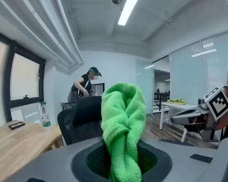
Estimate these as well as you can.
Which has the larger depth value, the spot at pixel [100, 86] or the spot at pixel [135, 61]?
The spot at pixel [135, 61].
Work out how far the green cloth @ [123, 137] is from the spot at pixel [164, 36]. (in metres) No need to be exact.
3.6 m.
The spot at pixel [116, 79] is further than the green cloth @ [123, 137] by how much (metres)? No need to be exact.
2.6 m.
Estimate the camera's range to the spot at pixel [164, 36]. (in metres) No need to be exact.
2.2 m.
I'm trying to tell which is farther from the camera, the spot at pixel [143, 133] or the spot at pixel [148, 155].
The spot at pixel [143, 133].
